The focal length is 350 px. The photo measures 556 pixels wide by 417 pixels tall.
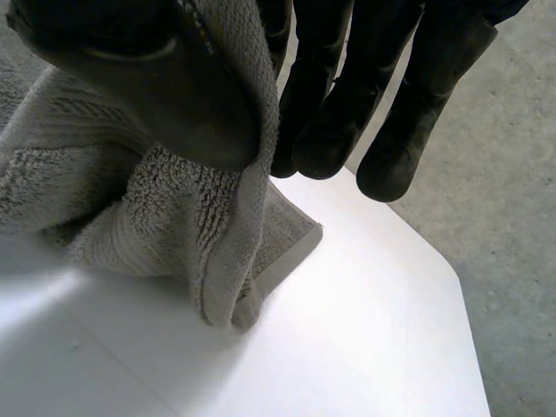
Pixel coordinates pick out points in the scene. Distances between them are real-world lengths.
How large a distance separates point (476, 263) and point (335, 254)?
0.392 m

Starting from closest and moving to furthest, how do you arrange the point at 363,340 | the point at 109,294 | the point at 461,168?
the point at 109,294 → the point at 363,340 → the point at 461,168

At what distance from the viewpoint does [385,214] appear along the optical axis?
618mm

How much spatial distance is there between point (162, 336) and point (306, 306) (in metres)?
0.139

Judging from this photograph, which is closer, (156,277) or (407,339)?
(156,277)

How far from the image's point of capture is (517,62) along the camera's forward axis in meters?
0.522

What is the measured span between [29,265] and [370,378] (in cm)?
26.7

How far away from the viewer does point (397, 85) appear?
0.582 metres

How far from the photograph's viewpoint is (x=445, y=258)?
66.3 cm

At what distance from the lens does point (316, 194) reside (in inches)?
19.30

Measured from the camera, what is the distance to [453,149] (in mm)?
593

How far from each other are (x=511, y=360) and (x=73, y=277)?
80.8 centimetres

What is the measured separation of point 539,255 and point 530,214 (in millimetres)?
79

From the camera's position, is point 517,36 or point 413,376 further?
point 517,36

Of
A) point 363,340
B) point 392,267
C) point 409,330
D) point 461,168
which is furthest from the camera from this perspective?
point 461,168

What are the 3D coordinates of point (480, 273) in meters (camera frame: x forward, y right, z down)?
(0.655, 0.377, 0.122)

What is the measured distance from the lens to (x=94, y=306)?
196mm

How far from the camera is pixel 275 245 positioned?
34.4cm

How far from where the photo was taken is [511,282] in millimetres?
641

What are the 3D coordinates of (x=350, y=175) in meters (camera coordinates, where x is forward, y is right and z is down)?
(0.649, 0.134, -0.060)

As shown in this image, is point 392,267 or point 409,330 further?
point 392,267

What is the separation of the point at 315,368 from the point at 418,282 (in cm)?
28.9

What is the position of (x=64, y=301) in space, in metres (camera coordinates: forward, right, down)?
(0.188, -0.116, 0.050)
